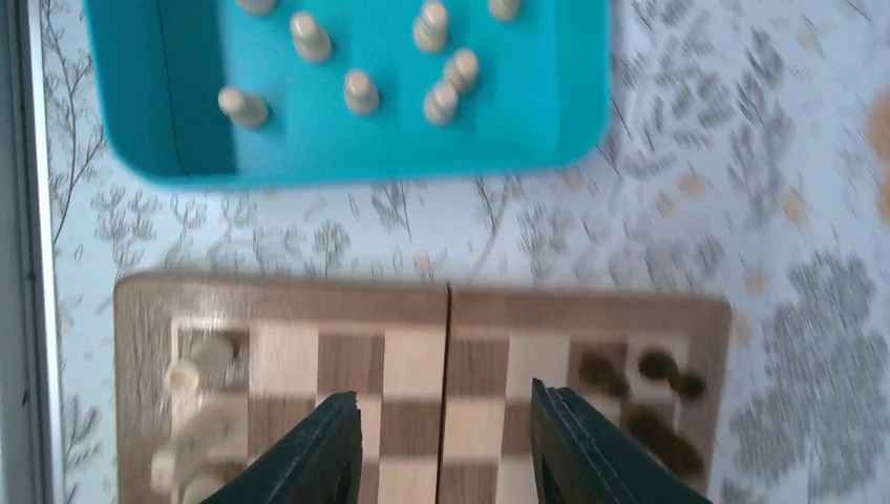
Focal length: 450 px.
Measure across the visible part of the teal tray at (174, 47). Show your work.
Actual size: about 18.2 cm
Edges: (100, 94), (608, 94)
Size in pixels = 608 - 100 = 508 px
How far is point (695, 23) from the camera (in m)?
0.231
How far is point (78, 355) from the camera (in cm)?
21.4
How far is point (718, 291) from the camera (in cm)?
25.0
